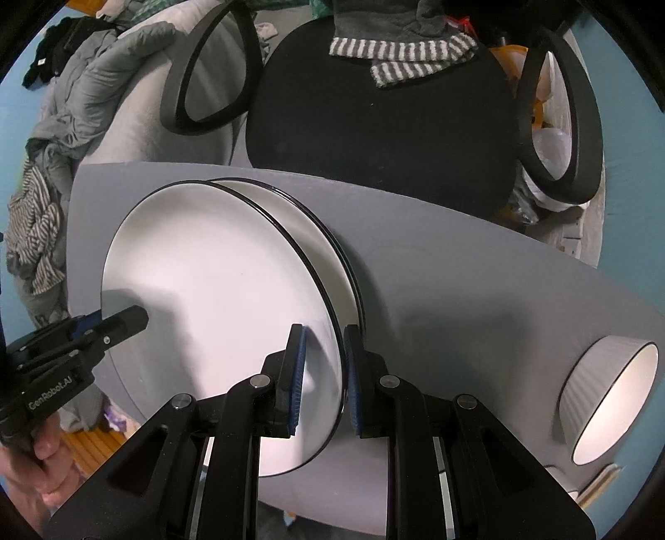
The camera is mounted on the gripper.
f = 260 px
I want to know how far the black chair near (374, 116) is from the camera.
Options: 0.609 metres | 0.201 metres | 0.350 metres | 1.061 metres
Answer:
0.350 metres
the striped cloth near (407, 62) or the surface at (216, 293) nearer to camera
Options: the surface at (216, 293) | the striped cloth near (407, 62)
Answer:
the surface at (216, 293)
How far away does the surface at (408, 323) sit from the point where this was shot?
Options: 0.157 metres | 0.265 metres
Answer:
0.157 metres
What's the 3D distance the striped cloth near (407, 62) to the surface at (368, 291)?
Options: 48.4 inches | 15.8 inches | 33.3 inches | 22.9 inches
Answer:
15.8 inches
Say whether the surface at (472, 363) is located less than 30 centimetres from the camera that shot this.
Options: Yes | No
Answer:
Yes
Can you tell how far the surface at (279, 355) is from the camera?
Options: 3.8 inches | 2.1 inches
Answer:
3.8 inches
